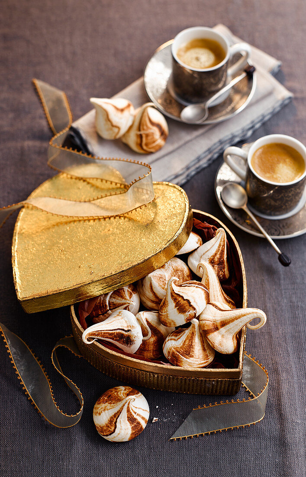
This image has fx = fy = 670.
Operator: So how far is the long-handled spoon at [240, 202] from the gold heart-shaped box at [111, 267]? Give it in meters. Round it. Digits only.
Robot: 0.16
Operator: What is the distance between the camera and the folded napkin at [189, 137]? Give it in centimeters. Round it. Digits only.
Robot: 72
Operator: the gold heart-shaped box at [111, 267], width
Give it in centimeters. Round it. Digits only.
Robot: 15
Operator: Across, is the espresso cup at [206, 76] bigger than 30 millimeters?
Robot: yes
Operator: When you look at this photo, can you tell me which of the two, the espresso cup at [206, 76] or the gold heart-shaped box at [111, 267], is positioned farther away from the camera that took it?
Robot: espresso cup
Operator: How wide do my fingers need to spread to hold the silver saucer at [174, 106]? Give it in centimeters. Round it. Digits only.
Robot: 12
